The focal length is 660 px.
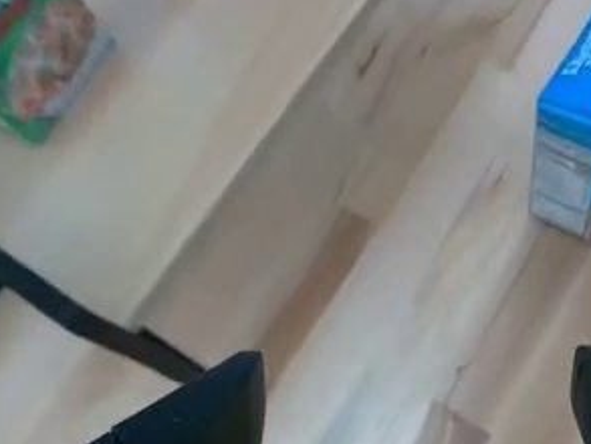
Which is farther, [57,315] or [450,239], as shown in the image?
[450,239]

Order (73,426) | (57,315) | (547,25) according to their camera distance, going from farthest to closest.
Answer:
(547,25)
(73,426)
(57,315)

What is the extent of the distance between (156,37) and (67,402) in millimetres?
251

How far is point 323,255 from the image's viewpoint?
1.467ft

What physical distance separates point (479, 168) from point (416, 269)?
0.085 m

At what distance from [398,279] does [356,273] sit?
2.9 centimetres

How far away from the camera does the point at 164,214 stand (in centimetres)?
31.2

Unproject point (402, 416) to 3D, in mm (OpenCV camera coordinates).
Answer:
(65, 119, 387)

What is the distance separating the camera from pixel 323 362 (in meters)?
0.415

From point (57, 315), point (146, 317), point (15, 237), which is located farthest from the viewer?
point (15, 237)

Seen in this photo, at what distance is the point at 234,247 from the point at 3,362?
18.3 cm

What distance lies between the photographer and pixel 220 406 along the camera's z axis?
8.3cm

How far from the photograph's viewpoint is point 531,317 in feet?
1.283

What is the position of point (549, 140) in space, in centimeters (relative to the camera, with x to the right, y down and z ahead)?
(13.3, -4.3, 33.3)

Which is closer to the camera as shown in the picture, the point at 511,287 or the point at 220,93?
the point at 220,93

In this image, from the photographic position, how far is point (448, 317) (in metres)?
0.406

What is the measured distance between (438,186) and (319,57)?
157mm

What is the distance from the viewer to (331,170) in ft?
1.554

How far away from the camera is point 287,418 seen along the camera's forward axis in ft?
1.331

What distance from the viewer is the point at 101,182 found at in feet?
1.079

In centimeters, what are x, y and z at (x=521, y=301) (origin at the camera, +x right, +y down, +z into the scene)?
(14.2, 5.0, 39.7)

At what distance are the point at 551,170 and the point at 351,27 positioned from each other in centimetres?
13.5
